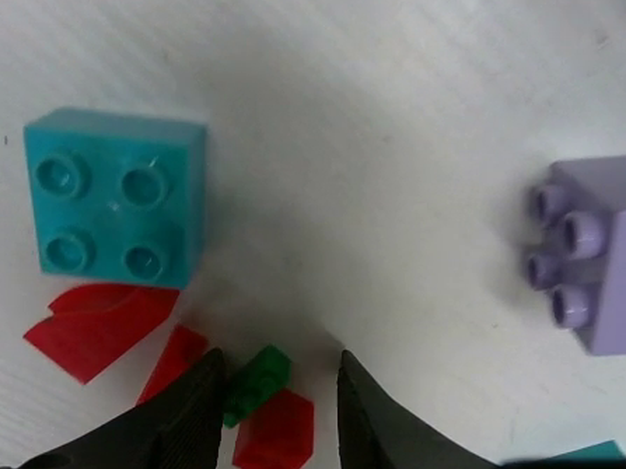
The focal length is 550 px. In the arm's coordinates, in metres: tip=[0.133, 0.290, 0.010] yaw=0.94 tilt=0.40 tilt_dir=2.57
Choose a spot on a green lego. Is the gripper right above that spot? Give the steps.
Green lego: pixel (263, 375)
Where the gripper would land: (279, 364)
Offset right in the picture ≈ -0.003 m
Offset up in the picture ≈ 0.001 m
Picture right, in the arm's axes = (cos(yaw), sin(yaw)) = (cos(0.94), sin(0.94)) = (0.590, 0.808)
Picture up, in the arm's axes = (-sin(yaw), cos(yaw)) = (-0.808, 0.590)
Move = offset right * picture right + offset up * picture up = -0.003 * (0.590, 0.808) + 0.001 * (-0.808, 0.590) = (-0.003, -0.002) m
Target = tip + move = (0.133, 0.290) + (-0.003, -0.002) = (0.130, 0.288) m
Length of the move = sqrt((-0.003)^2 + (-0.002)^2) = 0.004 m
Lined up (within 0.02 m)? 0.004 < 0.02, so yes
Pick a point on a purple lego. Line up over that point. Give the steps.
Purple lego: pixel (621, 261)
Where the gripper would land: (279, 364)
Offset right in the picture ≈ 0.066 m
Offset up in the picture ≈ 0.046 m
Picture right, in the arm's axes = (cos(yaw), sin(yaw)) = (cos(0.94), sin(0.94)) = (0.590, 0.808)
Picture up, in the arm's axes = (-sin(yaw), cos(yaw)) = (-0.808, 0.590)
Move = offset right * picture right + offset up * picture up = 0.066 * (0.590, 0.808) + 0.046 * (-0.808, 0.590) = (0.002, 0.080) m
Target = tip + move = (0.133, 0.290) + (0.002, 0.080) = (0.135, 0.370) m
Length of the move = sqrt(0.002^2 + 0.080^2) = 0.080 m
Lined up to begin with (within 0.02 m)? 0.080 >= 0.02, so no
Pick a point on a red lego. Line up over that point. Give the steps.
Red lego: pixel (276, 441)
Where the gripper would land: (279, 364)
Offset right in the picture ≈ 0.000 m
Offset up in the picture ≈ -0.011 m
Picture right, in the arm's axes = (cos(yaw), sin(yaw)) = (cos(0.94), sin(0.94)) = (0.590, 0.808)
Picture up, in the arm's axes = (-sin(yaw), cos(yaw)) = (-0.808, 0.590)
Move = offset right * picture right + offset up * picture up = 0.000 * (0.590, 0.808) + (-0.011) * (-0.808, 0.590) = (0.009, -0.006) m
Target = tip + move = (0.133, 0.290) + (0.009, -0.006) = (0.142, 0.284) m
Length of the move = sqrt(0.009^2 + (-0.006)^2) = 0.011 m
Lined up to begin with (within 0.02 m)? 0.011 < 0.02, so yes
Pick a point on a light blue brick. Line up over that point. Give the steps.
Light blue brick: pixel (116, 179)
Where the gripper would land: (279, 364)
Offset right in the picture ≈ -0.030 m
Offset up in the picture ≈ 0.056 m
Picture right, in the arm's axes = (cos(yaw), sin(yaw)) = (cos(0.94), sin(0.94)) = (0.590, 0.808)
Picture up, in the arm's axes = (-sin(yaw), cos(yaw)) = (-0.808, 0.590)
Move = offset right * picture right + offset up * picture up = -0.030 * (0.590, 0.808) + 0.056 * (-0.808, 0.590) = (-0.063, 0.009) m
Target = tip + move = (0.133, 0.290) + (-0.063, 0.009) = (0.070, 0.299) m
Length of the move = sqrt((-0.063)^2 + 0.009^2) = 0.064 m
Lined up to begin with (within 0.02 m)? 0.064 >= 0.02, so no
